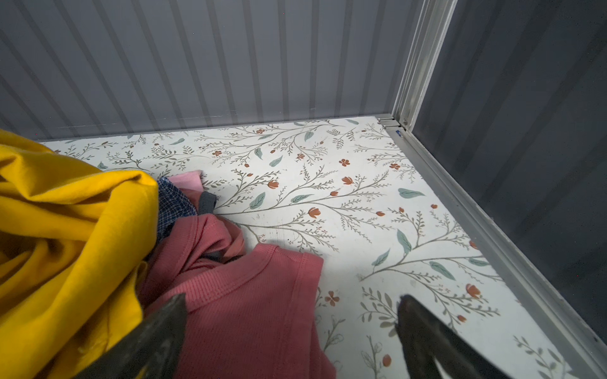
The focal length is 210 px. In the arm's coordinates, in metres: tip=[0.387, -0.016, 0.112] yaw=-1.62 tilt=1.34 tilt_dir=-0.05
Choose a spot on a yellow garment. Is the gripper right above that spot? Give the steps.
Yellow garment: at (65, 236)
Where the gripper would land: (292, 341)
Offset right in the picture ≈ -0.149 m
Offset up in the picture ≈ 0.048 m
Picture right, in the arm's axes = (cos(yaw), sin(yaw)) = (cos(-1.62), sin(-1.62)) = (-0.049, -0.999)
Picture up, in the arm's axes = (-sin(yaw), cos(yaw)) = (0.999, -0.049)
Move = offset right × picture right + offset up × picture up = -0.149 × (-0.049, -0.999) + 0.048 × (0.999, -0.049) = (0.055, 0.146) m
Goal = tip + move = (0.387, -0.016) + (0.055, 0.146) = (0.442, 0.130) m
Length of the move = √(0.055² + 0.146²) = 0.156 m
Lined up (within 0.02 m)? 0.156 ≥ 0.02, so no
